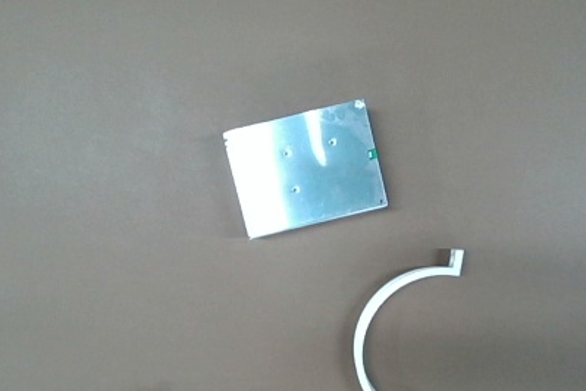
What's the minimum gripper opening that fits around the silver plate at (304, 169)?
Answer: Looks like 131 millimetres.
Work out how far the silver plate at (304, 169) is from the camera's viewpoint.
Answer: Around 512 millimetres.
